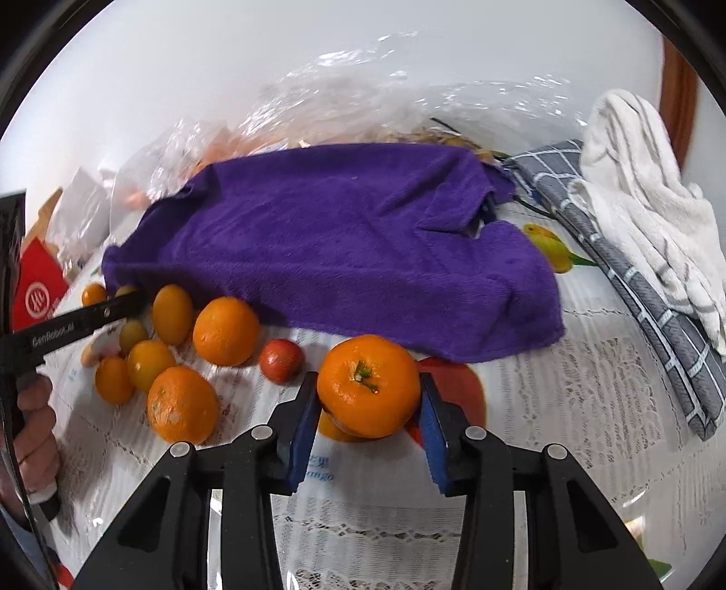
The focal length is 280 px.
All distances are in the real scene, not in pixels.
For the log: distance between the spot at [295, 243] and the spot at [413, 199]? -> 4.3 inches
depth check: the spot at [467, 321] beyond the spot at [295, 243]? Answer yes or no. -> no
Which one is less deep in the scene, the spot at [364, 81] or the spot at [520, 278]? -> the spot at [520, 278]
